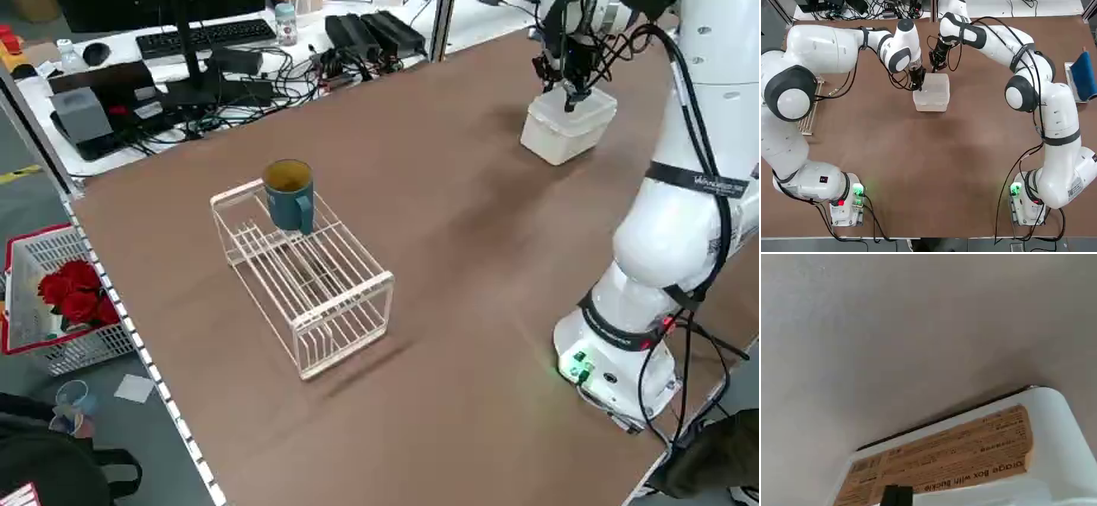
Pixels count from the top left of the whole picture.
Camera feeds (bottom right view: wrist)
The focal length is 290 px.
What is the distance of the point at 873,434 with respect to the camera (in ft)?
0.875

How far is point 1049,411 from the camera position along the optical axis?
0.608ft

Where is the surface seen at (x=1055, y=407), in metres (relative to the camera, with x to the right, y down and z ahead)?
(0.081, 0.018, 0.190)

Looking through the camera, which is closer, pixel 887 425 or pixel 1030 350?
pixel 1030 350

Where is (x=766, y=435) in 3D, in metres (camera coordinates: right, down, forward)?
(-0.164, 0.056, 0.287)

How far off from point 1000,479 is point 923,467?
5.9 centimetres

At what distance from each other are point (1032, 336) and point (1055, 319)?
0.055 ft

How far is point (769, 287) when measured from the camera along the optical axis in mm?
200

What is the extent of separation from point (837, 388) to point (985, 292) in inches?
5.48

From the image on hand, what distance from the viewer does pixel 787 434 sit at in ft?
0.925

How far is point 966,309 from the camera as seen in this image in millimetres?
194

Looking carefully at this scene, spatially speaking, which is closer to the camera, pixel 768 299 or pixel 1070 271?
pixel 1070 271

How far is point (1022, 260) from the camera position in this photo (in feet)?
0.571

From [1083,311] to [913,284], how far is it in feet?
0.350

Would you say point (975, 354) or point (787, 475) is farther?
point (787, 475)

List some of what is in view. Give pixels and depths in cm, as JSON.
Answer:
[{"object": "orange label", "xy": [942, 463], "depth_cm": 18.4}]

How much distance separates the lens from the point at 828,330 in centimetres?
21.3

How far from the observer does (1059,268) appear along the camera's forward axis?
6.84 inches
